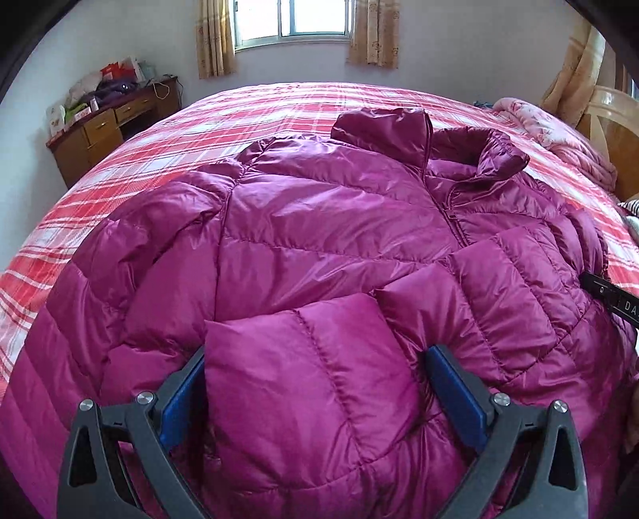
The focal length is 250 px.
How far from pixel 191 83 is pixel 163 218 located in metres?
2.420

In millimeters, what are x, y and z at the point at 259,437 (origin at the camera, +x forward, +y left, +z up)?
(64, 20, -51)

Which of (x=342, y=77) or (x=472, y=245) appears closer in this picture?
(x=472, y=245)

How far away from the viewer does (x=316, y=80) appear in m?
1.499

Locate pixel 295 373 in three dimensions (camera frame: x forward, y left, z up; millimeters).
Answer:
(79, 9, -33)

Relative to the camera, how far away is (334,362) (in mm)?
84

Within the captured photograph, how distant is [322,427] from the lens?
6.8 centimetres

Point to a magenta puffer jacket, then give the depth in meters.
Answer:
[319, 224], 0.128 meters

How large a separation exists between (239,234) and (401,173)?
0.482 ft

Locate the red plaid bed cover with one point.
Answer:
(120, 159)

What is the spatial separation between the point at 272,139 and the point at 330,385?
7.93 inches

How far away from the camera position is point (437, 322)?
0.100 metres

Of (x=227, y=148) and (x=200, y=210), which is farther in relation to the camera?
(x=227, y=148)

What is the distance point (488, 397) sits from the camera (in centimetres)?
6.3

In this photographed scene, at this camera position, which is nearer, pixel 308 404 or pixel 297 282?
pixel 308 404

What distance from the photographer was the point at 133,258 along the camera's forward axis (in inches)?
3.99

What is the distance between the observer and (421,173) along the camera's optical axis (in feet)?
0.667

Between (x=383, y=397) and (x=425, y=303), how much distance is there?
0.152ft

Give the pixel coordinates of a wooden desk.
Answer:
(108,123)

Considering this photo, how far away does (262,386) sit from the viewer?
7.4 centimetres
